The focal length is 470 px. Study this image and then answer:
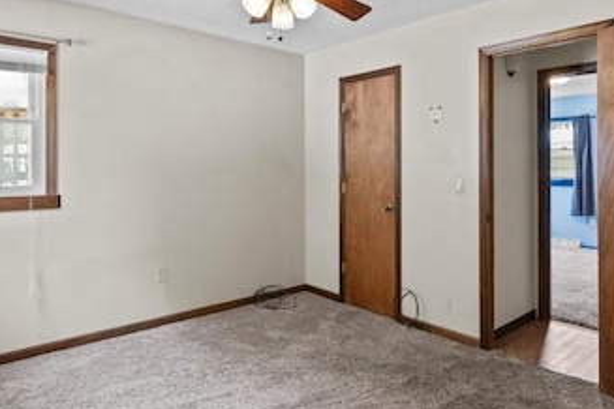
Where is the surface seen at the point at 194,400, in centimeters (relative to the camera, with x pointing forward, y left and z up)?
(263, 58, -105)

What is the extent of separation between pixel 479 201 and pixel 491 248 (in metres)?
0.34

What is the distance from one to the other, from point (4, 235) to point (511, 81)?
3657 millimetres

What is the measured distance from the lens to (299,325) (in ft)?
12.2

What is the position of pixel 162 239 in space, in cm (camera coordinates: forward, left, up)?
(385, 110, -26)

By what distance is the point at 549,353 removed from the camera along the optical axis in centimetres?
304

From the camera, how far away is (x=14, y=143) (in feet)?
10.9

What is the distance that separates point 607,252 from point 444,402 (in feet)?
3.90

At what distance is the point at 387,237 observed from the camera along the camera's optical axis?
3854mm

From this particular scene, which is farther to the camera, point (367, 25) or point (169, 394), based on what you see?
point (367, 25)

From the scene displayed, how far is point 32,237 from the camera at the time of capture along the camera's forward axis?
10.9 feet

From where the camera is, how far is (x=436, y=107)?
134 inches

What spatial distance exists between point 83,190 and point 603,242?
3.37 m

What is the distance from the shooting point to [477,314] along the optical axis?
3.19m

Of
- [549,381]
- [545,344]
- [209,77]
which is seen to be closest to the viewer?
[549,381]

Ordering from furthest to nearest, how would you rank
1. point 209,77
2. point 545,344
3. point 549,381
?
point 209,77 → point 545,344 → point 549,381

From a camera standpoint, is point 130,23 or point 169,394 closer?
point 169,394

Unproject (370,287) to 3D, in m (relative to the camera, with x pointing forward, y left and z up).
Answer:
(4.04, -0.58, -0.72)

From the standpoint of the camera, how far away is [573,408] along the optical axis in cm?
231

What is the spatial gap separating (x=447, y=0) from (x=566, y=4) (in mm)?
760

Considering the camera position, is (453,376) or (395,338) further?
(395,338)

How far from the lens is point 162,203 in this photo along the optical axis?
12.6 feet

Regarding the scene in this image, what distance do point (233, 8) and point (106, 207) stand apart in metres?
1.70
